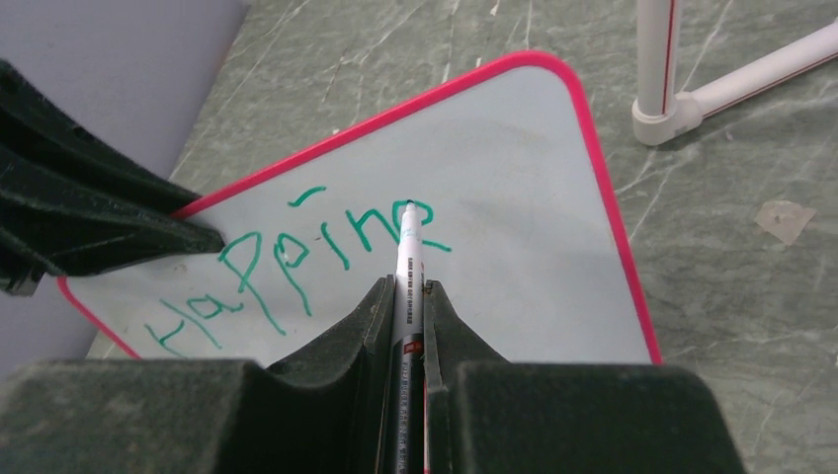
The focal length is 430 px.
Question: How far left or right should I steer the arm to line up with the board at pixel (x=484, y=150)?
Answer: Approximately 0.032 metres to the right.

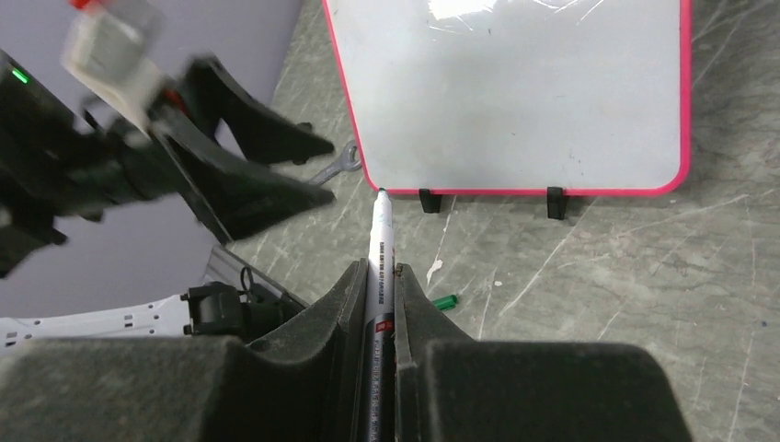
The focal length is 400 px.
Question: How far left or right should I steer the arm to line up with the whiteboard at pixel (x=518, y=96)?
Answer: Approximately 0.113 metres to the right.

